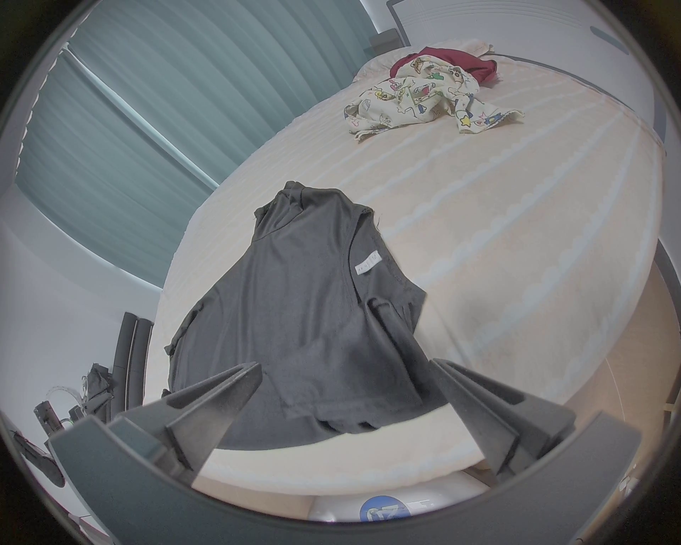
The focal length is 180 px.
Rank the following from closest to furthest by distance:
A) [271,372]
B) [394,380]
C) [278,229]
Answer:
[394,380] < [271,372] < [278,229]

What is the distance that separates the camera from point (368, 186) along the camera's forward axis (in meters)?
0.277

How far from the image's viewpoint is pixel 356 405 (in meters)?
0.125

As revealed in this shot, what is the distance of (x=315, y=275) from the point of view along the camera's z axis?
0.240 metres

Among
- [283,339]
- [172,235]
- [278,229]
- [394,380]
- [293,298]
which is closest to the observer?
[394,380]

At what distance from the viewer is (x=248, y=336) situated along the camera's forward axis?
0.252 meters

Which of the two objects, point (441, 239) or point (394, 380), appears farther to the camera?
point (441, 239)

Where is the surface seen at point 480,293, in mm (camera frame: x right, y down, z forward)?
(127, 19, 142)

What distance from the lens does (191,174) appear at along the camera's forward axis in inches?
44.08

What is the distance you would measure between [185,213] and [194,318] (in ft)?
5.101

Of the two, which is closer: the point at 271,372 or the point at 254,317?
the point at 271,372

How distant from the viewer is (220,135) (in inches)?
40.03

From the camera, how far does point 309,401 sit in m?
0.143

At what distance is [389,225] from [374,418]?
0.207 m

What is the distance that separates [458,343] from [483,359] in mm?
26

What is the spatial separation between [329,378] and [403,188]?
0.253 m

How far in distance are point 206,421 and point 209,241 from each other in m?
0.695

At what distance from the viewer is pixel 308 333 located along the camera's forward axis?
207 mm

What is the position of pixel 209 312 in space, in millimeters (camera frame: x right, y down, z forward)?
(-288, 88, 349)

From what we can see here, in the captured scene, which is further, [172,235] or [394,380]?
[172,235]

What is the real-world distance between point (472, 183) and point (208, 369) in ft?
1.677

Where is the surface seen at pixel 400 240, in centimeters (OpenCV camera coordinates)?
(7.1, -3.8, 20.8)

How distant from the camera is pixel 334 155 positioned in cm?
38.4
